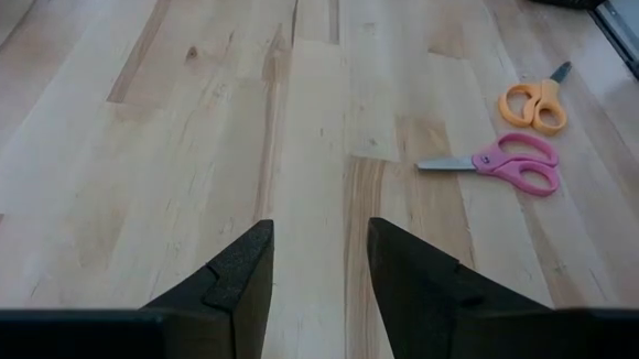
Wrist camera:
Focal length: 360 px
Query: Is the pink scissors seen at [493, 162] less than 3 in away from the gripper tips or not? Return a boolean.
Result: False
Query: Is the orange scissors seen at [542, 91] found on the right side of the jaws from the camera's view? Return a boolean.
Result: True
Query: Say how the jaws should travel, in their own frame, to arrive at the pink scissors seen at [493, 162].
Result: Right by 14.1 cm, then down by 2.9 cm, then forward by 15.4 cm.
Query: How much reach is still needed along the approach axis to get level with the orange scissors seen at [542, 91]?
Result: 23.0 cm.
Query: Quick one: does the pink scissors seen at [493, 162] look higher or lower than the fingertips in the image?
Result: Higher.
